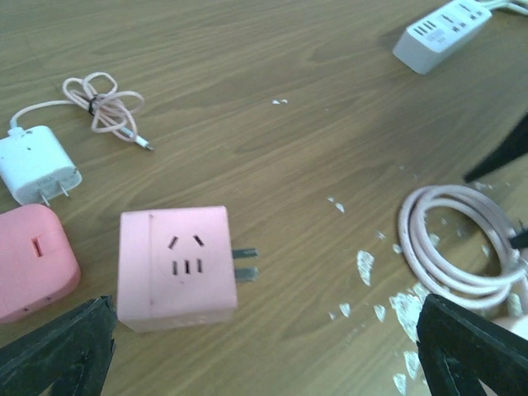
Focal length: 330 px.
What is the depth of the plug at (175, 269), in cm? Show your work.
Real size ≈ 5.9 cm
Endpoints: (118, 272), (233, 266)
Size in pixels = √((233 − 118)² + (272 − 266)²) = 115 px
Distance = focal length × real size / size in pixels = 330 × 5.9 / 115 = 16.9 cm
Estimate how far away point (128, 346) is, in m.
0.20
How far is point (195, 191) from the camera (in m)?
0.26
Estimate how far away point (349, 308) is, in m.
0.24
